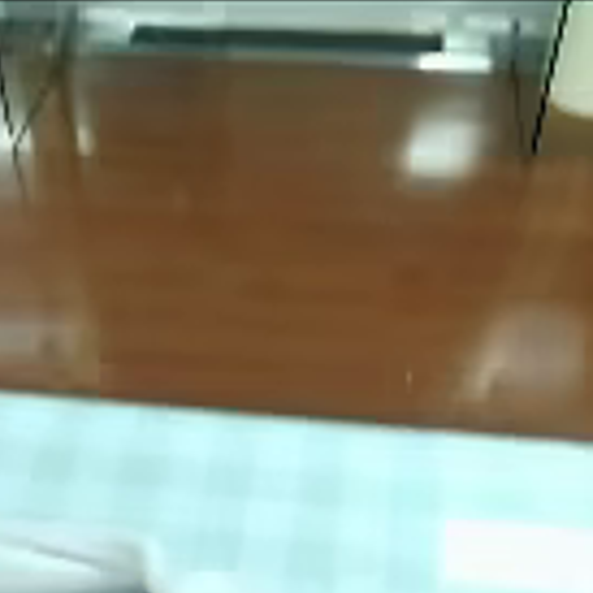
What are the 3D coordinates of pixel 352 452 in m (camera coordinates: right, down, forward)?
(0.049, 0.134, 0.859)

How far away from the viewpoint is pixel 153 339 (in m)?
0.97

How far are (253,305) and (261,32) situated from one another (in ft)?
1.94

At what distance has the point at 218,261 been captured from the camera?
3.509 feet

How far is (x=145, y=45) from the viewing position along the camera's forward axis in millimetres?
1436

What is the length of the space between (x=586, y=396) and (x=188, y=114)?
630 millimetres

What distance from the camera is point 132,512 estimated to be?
0.80m

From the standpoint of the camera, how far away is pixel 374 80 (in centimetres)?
137.2

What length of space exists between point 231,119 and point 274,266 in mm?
301

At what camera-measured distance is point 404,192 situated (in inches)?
46.27

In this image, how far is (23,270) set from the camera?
41.36 inches

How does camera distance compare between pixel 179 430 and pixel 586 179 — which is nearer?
pixel 179 430

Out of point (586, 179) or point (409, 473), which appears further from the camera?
point (586, 179)

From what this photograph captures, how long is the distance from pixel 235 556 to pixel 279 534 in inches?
1.62

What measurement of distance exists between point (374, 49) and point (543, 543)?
83.4cm

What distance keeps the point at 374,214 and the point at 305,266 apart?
122 mm

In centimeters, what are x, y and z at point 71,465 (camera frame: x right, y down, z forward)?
(-19.3, 14.4, 83.3)

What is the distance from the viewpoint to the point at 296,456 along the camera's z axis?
853mm

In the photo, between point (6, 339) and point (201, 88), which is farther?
point (201, 88)

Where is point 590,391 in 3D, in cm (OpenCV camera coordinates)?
(26.5, 8.8, 93.8)

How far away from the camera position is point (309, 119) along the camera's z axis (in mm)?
1294
